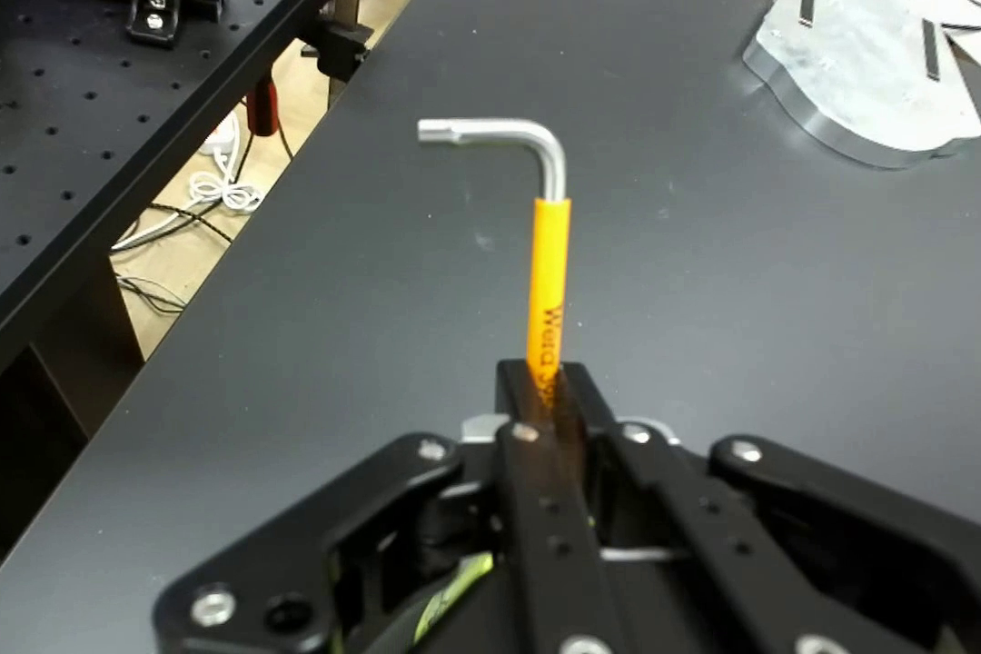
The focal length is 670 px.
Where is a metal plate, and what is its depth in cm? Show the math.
Position in the image: (867, 86)
Edge pixels: (765, 84), (966, 84)
Span in the image = 966 - 765 = 201 px
Real span ≈ 16.8 cm
Depth = focal length · real span / span in the image = 670 · 16.8 / 201 = 56.0 cm
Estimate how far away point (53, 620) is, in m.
0.251
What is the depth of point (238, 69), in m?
0.392
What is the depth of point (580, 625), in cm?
7.2
